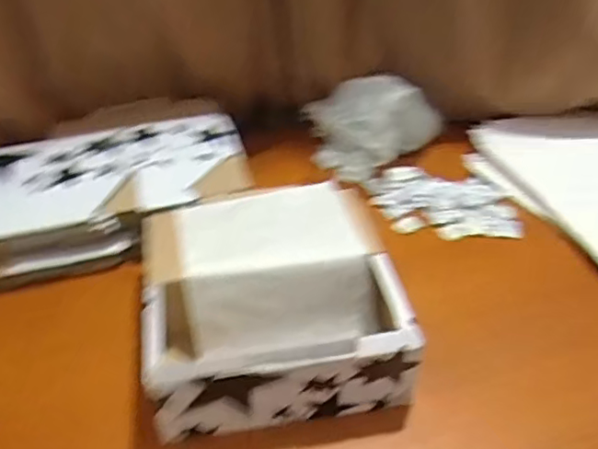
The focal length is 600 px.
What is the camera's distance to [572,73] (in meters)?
1.338

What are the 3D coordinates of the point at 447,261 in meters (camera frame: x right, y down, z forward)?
(0.205, 0.052, 0.855)

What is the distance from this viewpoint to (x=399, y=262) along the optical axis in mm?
833

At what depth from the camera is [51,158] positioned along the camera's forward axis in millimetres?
950

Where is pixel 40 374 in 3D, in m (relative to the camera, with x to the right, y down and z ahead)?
(-0.319, 0.186, 0.712)

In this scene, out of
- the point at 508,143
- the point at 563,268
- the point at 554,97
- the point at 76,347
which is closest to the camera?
the point at 76,347

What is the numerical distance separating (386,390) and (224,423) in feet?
0.594

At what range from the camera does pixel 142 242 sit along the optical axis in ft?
2.753

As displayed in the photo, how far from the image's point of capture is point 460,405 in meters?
0.689

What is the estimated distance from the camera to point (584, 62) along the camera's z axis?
4.332 feet

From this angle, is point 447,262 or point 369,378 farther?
point 447,262

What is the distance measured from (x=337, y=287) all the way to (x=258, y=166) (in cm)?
44.8

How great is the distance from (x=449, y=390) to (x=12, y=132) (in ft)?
2.752

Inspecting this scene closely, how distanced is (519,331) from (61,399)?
1.819 ft

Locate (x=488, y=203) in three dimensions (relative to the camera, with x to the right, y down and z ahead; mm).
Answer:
(295, -31, 979)

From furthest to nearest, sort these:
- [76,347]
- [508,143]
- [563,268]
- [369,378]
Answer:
[508,143], [563,268], [76,347], [369,378]

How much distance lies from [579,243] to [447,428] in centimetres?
38.1

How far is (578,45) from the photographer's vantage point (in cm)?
126.0

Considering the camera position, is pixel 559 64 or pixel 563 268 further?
pixel 559 64

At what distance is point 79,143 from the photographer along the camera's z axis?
0.950m

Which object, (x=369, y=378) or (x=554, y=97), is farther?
(x=554, y=97)

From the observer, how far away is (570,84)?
137.1 cm

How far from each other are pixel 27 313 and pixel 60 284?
0.197ft
